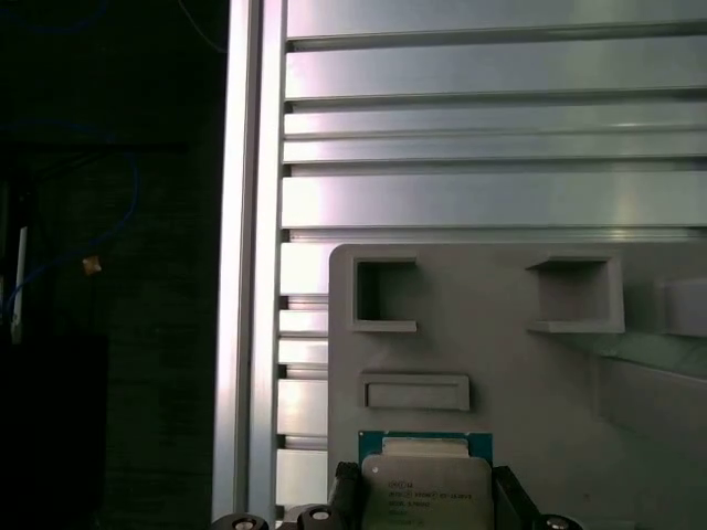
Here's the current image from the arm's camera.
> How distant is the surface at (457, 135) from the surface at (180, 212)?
Approx. 101.6 centimetres
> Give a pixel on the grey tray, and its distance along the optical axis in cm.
(497, 354), 23.4 centimetres
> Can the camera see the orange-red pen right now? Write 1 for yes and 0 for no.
0
